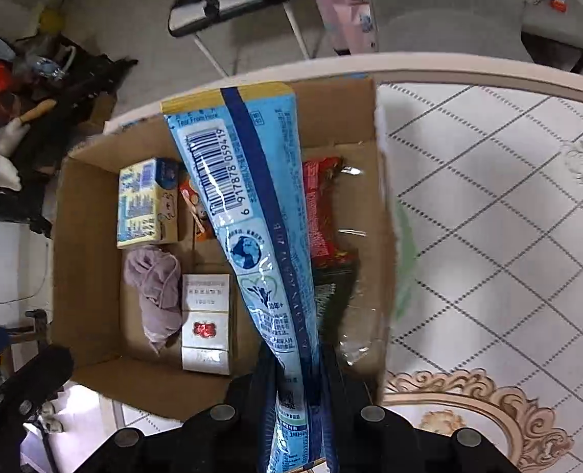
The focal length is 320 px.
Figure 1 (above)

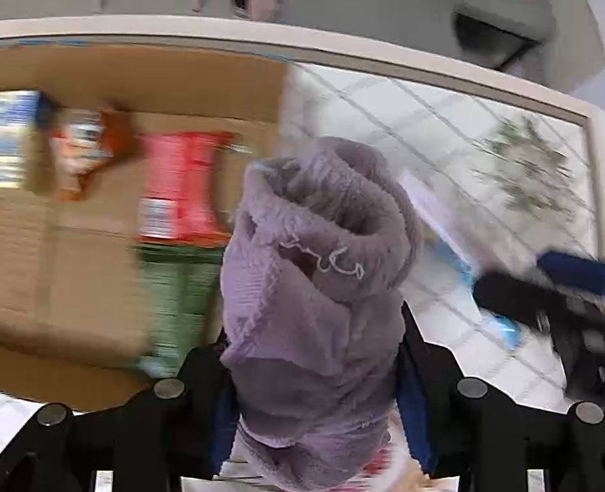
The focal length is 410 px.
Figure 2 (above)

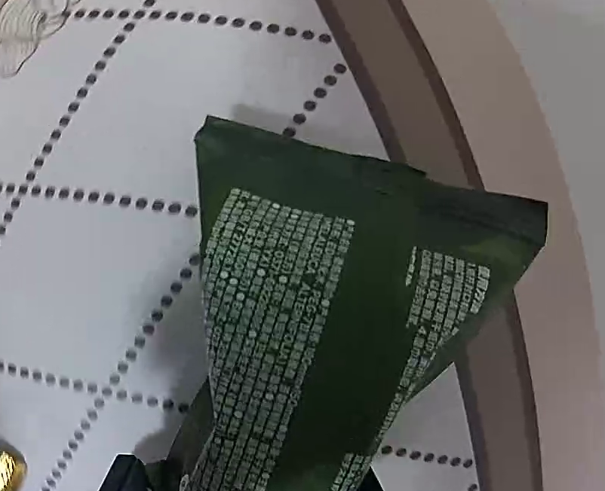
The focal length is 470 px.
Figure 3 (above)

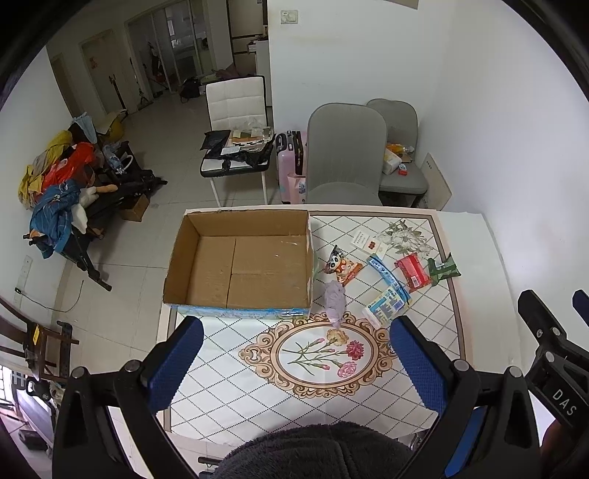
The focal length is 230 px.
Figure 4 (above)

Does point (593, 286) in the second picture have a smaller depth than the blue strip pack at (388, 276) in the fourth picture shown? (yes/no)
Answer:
Yes
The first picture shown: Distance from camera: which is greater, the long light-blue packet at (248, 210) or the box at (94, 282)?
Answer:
box
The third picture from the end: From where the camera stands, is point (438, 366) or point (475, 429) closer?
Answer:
point (475, 429)
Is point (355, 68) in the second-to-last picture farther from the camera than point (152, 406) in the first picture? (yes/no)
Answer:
No
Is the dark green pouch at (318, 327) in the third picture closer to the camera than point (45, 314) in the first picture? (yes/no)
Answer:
Yes
